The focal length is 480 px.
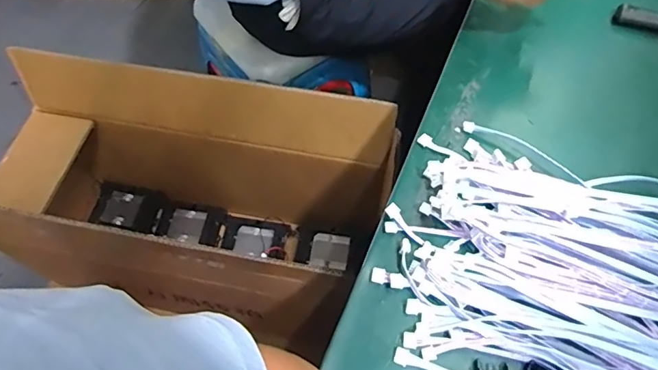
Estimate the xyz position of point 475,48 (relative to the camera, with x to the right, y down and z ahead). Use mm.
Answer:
(158, -148, 510)

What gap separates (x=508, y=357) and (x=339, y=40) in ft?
1.845

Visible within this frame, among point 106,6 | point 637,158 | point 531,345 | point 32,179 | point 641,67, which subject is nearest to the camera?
point 531,345

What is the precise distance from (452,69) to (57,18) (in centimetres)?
161.3

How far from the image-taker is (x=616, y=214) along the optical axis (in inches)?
15.13

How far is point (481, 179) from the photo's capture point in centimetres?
41.5

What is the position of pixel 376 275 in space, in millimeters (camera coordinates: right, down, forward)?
(40, 74, 401)

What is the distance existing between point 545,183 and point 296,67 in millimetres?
591

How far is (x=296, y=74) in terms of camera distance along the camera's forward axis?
35.51 inches

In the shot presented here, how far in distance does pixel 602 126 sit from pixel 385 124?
0.935 feet

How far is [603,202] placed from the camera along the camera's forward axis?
0.387 meters

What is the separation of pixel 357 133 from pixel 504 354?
403 mm

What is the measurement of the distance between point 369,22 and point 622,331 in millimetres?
559

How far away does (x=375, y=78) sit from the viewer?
1.253 metres

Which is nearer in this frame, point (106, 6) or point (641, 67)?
point (641, 67)

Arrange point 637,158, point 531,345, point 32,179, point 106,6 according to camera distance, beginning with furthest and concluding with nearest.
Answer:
point 106,6 > point 32,179 > point 637,158 > point 531,345

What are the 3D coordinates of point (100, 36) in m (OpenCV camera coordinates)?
(-0.786, -0.513, 1.651)

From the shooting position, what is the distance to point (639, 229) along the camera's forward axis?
38.6cm

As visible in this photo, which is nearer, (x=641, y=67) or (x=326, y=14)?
(x=641, y=67)

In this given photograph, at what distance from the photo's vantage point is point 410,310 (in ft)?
1.270

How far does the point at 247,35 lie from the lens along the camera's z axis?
2.842 feet

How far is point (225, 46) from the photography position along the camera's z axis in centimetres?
85.8

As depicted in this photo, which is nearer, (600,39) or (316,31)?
(600,39)
